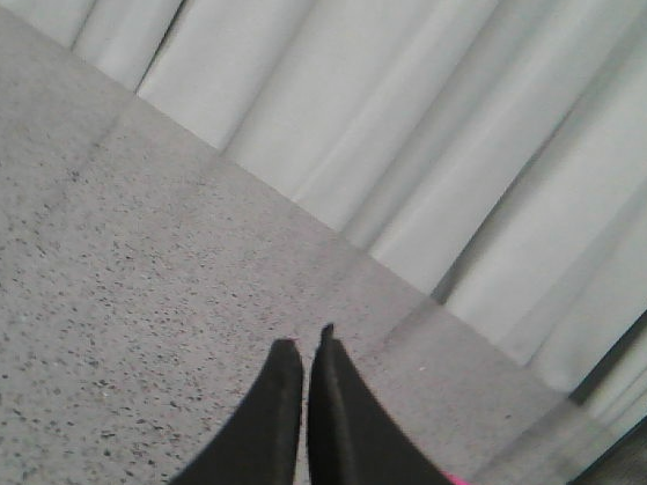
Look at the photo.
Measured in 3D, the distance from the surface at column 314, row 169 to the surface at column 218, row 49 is 15.8 cm.
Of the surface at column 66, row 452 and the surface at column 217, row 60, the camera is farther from the surface at column 217, row 60.
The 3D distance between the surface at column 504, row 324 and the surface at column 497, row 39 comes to 32.1 cm.
